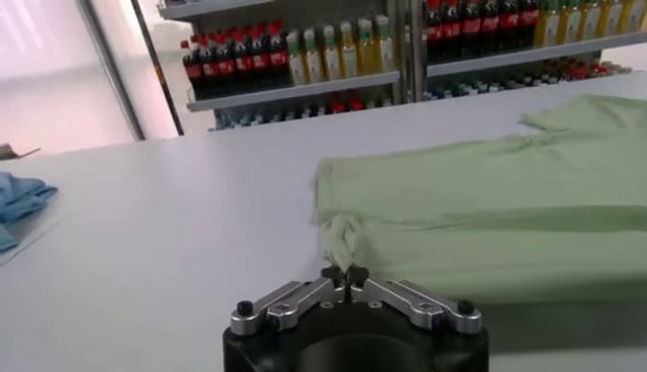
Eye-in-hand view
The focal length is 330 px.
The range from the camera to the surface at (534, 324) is 23.1 centimetres.
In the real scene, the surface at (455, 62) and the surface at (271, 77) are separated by 73.4 centimetres, point to point.
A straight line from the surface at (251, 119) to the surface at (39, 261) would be 124.4 centimetres long.
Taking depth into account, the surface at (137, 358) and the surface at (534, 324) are 29.4 centimetres apart.
